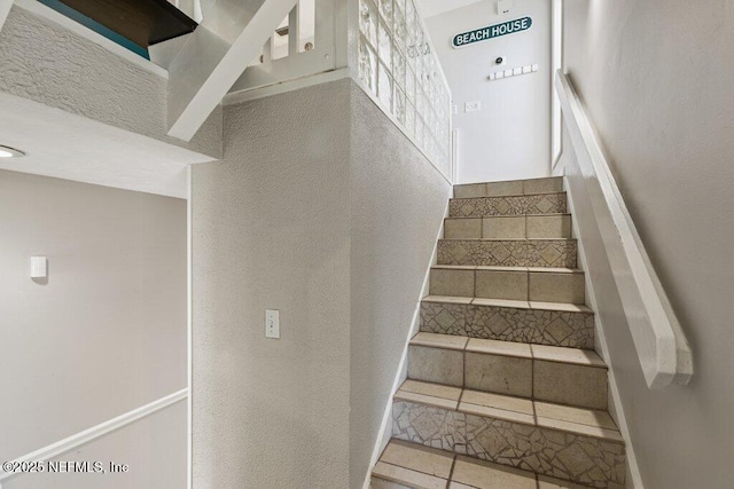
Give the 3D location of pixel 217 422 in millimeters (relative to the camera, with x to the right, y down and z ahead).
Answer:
(-601, 713, 1281)

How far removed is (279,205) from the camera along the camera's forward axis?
1.14 meters

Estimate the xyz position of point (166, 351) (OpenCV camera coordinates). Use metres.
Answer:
(-1.53, 0.81, 2.43)

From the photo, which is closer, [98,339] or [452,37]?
[98,339]

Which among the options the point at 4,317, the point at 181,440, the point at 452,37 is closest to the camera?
the point at 4,317

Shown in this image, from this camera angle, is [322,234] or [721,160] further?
[322,234]

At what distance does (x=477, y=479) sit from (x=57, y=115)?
1.76 meters

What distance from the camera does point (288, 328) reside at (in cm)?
113

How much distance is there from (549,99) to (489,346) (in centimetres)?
301

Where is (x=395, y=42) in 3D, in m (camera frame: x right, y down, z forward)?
(0.13, -0.92, 1.45)

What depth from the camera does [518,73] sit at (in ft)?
11.5

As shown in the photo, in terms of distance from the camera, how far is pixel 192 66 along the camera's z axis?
3.27ft

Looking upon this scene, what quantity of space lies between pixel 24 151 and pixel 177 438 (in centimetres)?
230

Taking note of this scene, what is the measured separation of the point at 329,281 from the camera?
1064mm

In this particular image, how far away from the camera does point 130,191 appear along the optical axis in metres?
2.20

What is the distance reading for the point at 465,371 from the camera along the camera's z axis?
1.57 m

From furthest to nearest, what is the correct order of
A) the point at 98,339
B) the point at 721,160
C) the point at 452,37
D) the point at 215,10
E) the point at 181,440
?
the point at 452,37 → the point at 181,440 → the point at 98,339 → the point at 215,10 → the point at 721,160

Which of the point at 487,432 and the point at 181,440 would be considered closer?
the point at 487,432

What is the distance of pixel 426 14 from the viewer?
3906 mm

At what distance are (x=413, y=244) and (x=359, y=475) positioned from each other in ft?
3.54

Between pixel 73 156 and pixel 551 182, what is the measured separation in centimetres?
296

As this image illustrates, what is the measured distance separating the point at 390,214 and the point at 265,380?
0.83 metres

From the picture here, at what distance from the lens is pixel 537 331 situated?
166cm
